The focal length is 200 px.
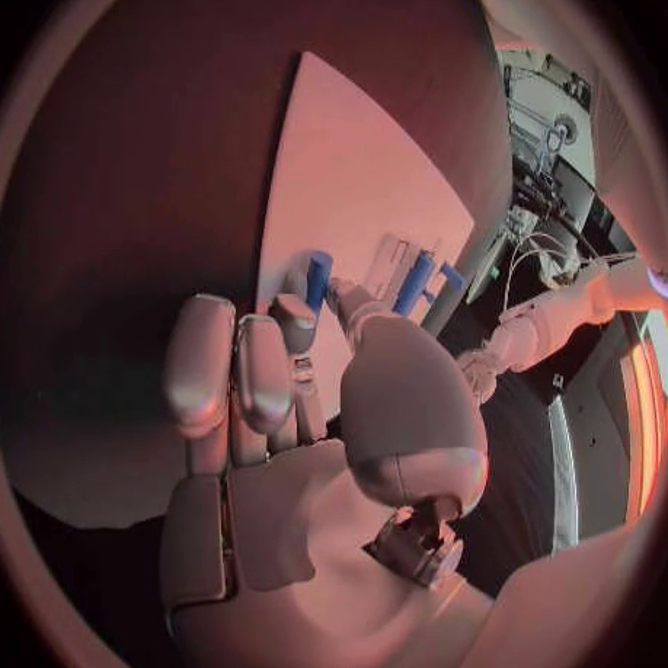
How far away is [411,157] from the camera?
124mm

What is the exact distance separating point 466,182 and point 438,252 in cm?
9.1

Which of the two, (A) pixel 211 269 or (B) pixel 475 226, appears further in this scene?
(B) pixel 475 226

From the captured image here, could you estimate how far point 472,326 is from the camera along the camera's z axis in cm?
187.9

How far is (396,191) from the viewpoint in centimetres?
13.6

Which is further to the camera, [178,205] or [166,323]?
[166,323]

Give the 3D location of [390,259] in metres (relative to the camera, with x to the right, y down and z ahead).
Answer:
(0.052, -0.054, 0.169)

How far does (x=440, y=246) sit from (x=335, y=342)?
0.186 meters

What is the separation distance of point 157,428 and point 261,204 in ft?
0.522

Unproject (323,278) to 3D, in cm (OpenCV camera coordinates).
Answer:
(-0.6, -2.8, 12.1)

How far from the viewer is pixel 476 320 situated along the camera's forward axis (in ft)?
6.280

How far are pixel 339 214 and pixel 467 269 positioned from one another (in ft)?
1.702

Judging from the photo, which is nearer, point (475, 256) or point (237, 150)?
point (237, 150)

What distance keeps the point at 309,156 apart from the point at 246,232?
0.149 feet

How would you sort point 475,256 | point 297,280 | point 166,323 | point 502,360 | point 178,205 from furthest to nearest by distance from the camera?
point 475,256 > point 502,360 > point 297,280 > point 166,323 > point 178,205

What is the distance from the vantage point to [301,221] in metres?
0.105

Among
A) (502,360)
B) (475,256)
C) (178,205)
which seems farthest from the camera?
(475,256)

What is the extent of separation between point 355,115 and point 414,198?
0.305ft

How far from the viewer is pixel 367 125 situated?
3.56 inches

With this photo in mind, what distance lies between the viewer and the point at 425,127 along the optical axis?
0.371 feet

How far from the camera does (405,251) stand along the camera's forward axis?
172 millimetres

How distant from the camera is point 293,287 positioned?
125 mm

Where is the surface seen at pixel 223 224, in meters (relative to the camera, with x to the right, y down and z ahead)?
(-0.054, -0.043, 0.081)
